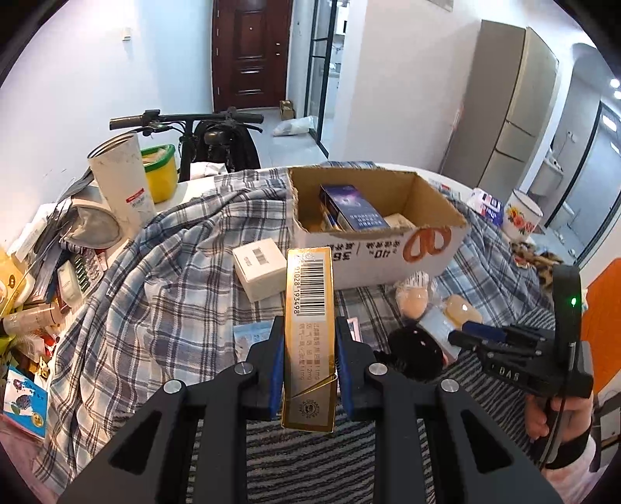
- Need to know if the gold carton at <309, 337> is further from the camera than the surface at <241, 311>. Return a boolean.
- False
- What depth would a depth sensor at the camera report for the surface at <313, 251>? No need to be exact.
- Around 12 centimetres
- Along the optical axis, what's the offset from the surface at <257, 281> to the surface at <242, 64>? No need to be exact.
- Around 240 centimetres
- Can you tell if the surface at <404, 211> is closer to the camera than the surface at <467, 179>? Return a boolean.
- True
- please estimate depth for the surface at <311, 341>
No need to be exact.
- Around 10 centimetres
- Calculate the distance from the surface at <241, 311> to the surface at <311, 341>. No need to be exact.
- Around 18 centimetres
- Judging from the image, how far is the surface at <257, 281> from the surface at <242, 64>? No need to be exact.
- Around 404 centimetres
